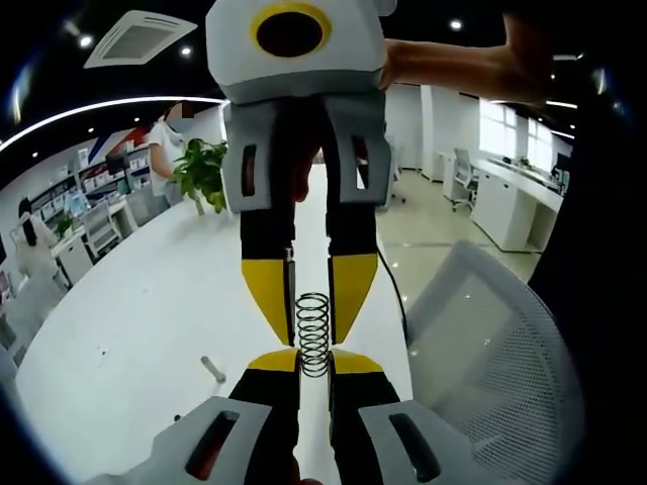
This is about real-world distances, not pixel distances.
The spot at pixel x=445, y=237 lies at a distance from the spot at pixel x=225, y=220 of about 7.1 feet.
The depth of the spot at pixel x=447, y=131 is 11.3 feet.
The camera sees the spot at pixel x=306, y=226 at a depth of 2.1 feet.
